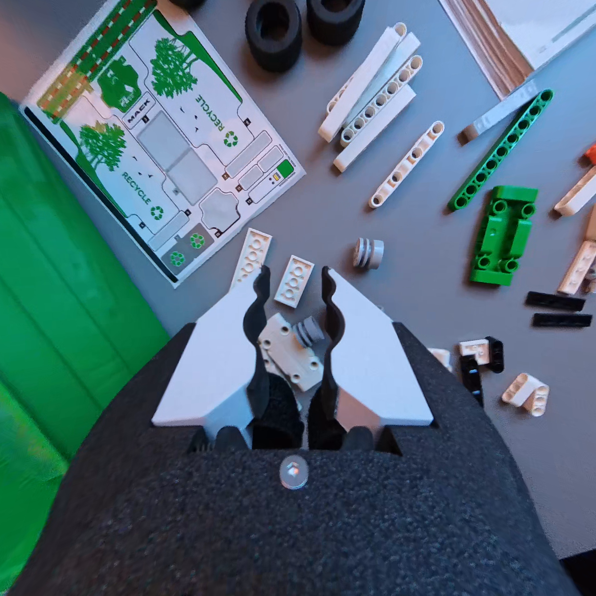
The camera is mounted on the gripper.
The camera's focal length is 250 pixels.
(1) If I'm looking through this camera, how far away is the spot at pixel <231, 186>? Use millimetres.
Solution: 159 mm.
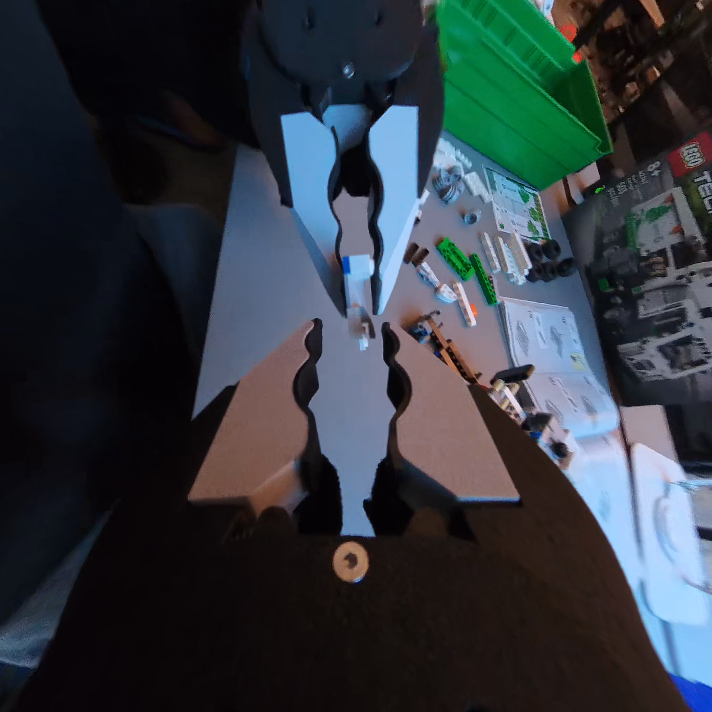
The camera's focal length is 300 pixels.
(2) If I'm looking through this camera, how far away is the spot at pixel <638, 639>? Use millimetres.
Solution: 45 mm.
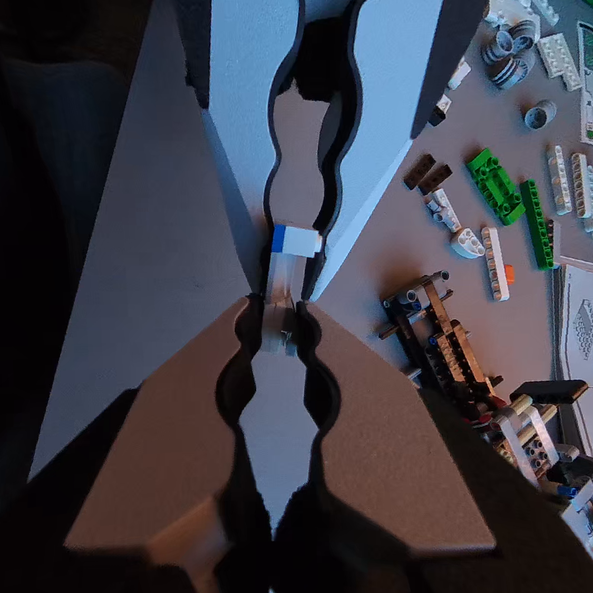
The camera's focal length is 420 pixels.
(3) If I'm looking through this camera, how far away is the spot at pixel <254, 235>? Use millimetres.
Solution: 147 mm.
